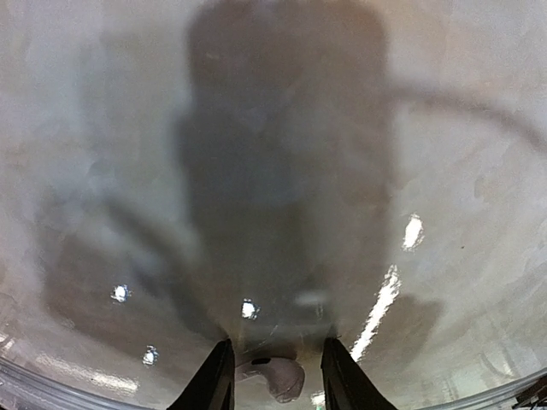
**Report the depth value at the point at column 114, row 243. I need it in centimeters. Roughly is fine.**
roughly 7 cm

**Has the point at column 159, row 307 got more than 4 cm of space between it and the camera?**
yes

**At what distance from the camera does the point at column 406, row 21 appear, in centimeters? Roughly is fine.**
roughly 4 cm

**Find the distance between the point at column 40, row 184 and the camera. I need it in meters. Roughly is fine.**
roughly 0.06 m

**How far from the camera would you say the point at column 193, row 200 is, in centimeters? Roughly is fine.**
roughly 6 cm

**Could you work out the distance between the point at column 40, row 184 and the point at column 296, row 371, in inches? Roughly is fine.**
roughly 4 in

